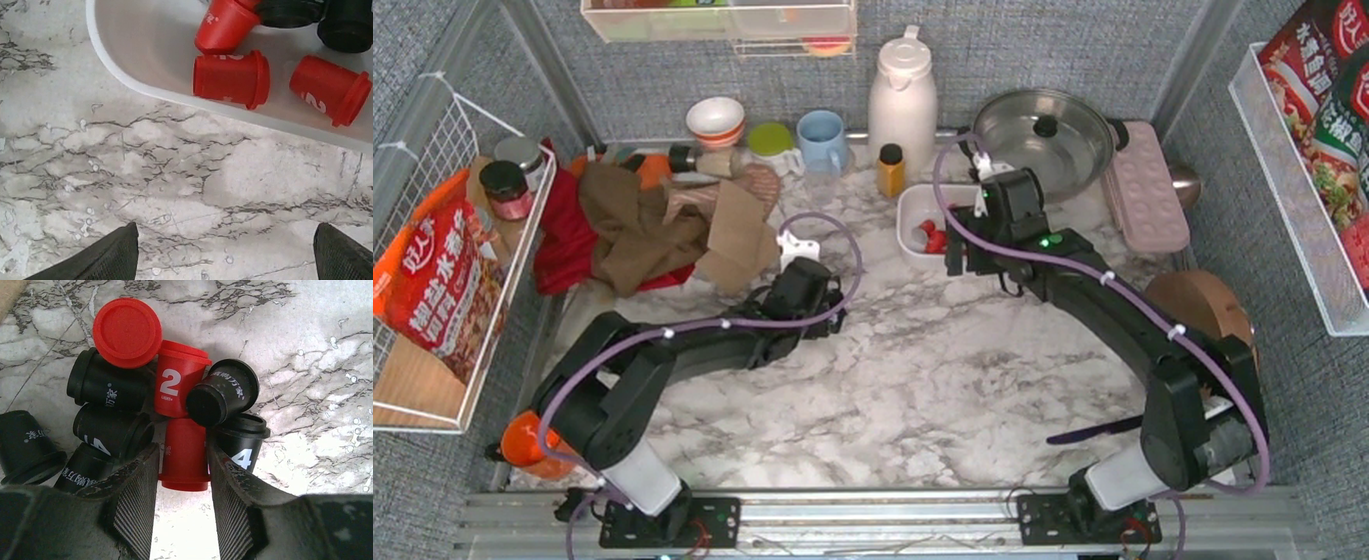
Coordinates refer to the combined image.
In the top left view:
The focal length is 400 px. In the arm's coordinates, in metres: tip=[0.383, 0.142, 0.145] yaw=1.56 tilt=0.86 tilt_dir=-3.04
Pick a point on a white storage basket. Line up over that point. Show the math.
White storage basket: at (123, 33)
Spot straight below the gripper: (249, 209)
Error right in the image ≈ -0.073 m
Error up in the image ≈ 0.110 m
Image right, in the arm's axes = (cos(yaw), sin(yaw)) = (cos(1.56), sin(1.56)) = (0.011, 1.000)
Image up, in the arm's axes = (-sin(yaw), cos(yaw)) = (-1.000, 0.011)
Move = error right × image right + error up × image up = -0.073 × (0.011, 1.000) + 0.110 × (-1.000, 0.011) = (-0.111, -0.072) m
Goal = tip + move = (0.383, 0.142) + (-0.111, -0.072) = (0.272, 0.070) m
Distance to move = √((-0.111)² + (-0.072)²) = 0.132 m
Lined up before the move (within 0.02 m)? 0.132 ≥ 0.02, so no
